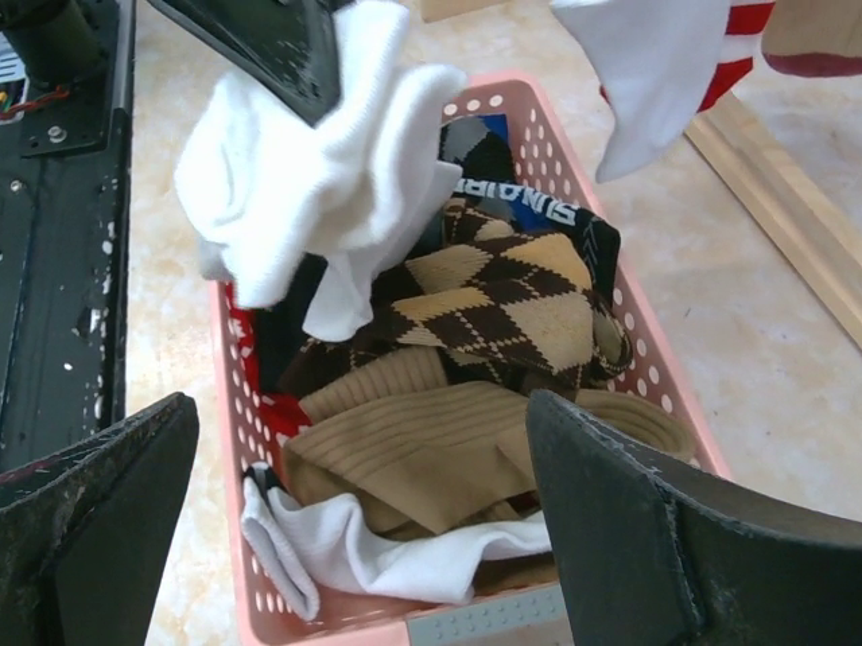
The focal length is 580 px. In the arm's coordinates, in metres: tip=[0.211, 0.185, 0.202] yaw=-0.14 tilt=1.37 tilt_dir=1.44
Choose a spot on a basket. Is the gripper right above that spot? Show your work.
Basket: pixel (517, 618)
Spot straight below the gripper: (382, 522)
Offset right in the picture ≈ 0.054 m
Offset up in the picture ≈ -0.045 m
Picture right, in the arm's axes = (cos(yaw), sin(yaw)) = (cos(-0.14), sin(-0.14)) = (0.990, -0.140)
Picture up, in the arm's axes = (-sin(yaw), cos(yaw)) = (0.140, 0.990)
Move = offset right × picture right + offset up × picture up = 0.054 × (0.990, -0.140) + (-0.045) × (0.140, 0.990) = (0.047, -0.052) m
Goal = tip + move = (0.211, 0.185) + (0.047, -0.052) = (0.258, 0.133) m
Length of the move = √(0.047² + (-0.052)²) = 0.070 m
Lined up (within 0.02 m)? 0.070 ≥ 0.02, so no
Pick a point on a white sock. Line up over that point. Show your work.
White sock: pixel (648, 39)
Spot straight below the gripper: (382, 522)
Offset right in the picture ≈ 0.110 m
Offset up in the picture ≈ 0.152 m
Picture right, in the arm's axes = (cos(yaw), sin(yaw)) = (cos(-0.14), sin(-0.14)) = (0.990, -0.140)
Picture up, in the arm's axes = (-sin(yaw), cos(yaw)) = (0.140, 0.990)
Move = offset right × picture right + offset up × picture up = 0.110 × (0.990, -0.140) + 0.152 × (0.140, 0.990) = (0.130, 0.135) m
Goal = tip + move = (0.211, 0.185) + (0.130, 0.135) = (0.341, 0.320) m
Length of the move = √(0.130² + 0.135²) = 0.187 m
Lined up before the move (within 0.02 m)? 0.187 ≥ 0.02, so no
